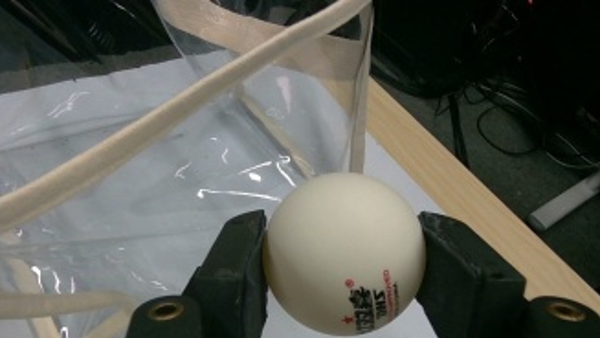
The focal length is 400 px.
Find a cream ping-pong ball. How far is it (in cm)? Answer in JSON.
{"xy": [344, 252], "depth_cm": 8.0}
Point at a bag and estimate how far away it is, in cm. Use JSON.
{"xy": [100, 153], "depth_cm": 12.3}
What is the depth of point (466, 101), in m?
1.637
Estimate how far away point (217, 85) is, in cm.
14.8
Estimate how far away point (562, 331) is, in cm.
6.2
